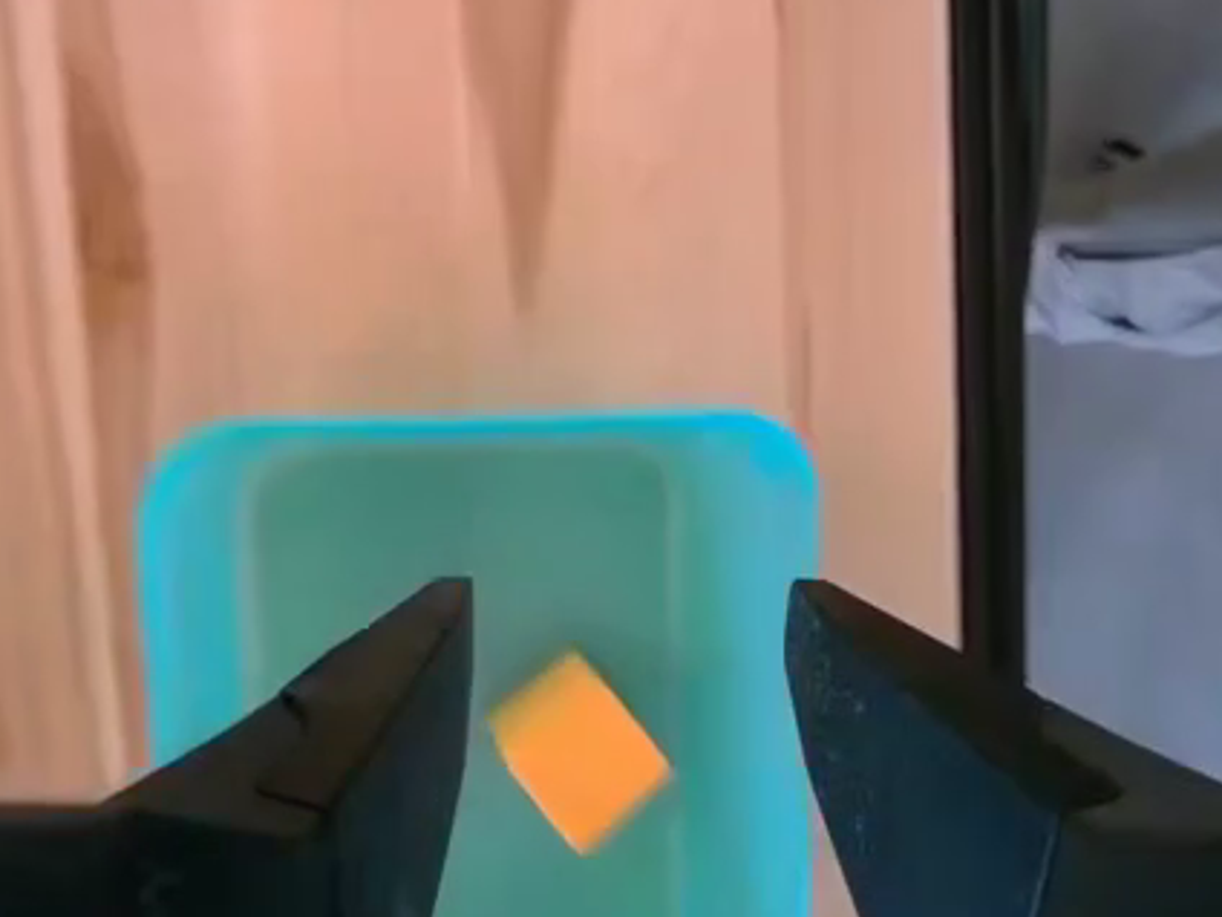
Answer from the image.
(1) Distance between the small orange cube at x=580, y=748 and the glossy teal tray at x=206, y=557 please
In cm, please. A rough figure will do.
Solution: about 10 cm
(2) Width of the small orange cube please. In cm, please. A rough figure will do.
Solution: about 4 cm
